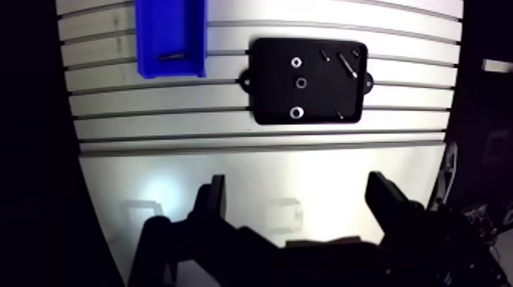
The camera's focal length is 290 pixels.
Q: After swapping the dark bolt seen at [172, 56] with the longer bolt seen at [349, 63], is the longer bolt seen at [349, 63] on the right or left side of the dark bolt seen at [172, 56], as seen by the camera?
A: left
Q: Starting at the longer bolt seen at [349, 63] in the picture, which horizontal direction leads away from the dark bolt seen at [172, 56], left or right?
A: right
